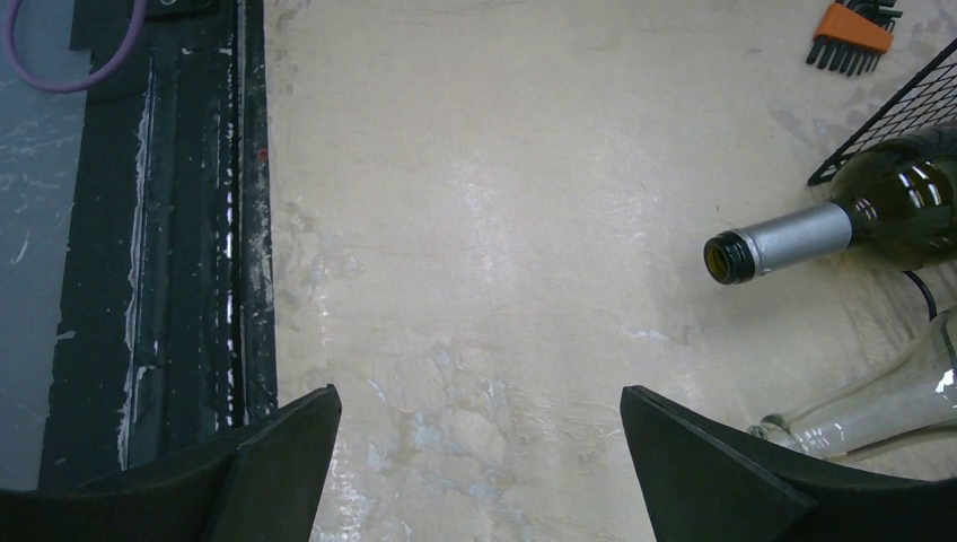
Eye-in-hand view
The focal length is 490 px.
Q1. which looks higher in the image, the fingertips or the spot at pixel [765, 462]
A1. The fingertips.

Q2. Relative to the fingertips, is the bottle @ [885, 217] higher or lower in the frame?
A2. Higher.

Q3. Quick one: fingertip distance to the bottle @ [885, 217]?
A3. 24.5cm.

